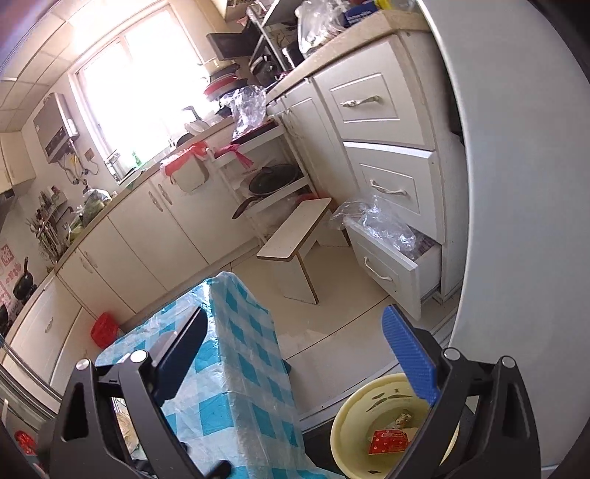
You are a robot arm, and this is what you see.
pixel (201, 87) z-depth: 128.6 cm
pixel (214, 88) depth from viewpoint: 111.0 cm
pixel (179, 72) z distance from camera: 122.1 cm
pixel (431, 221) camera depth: 43.2 cm
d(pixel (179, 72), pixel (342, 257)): 183.6 cm
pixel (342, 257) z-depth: 101.9 cm
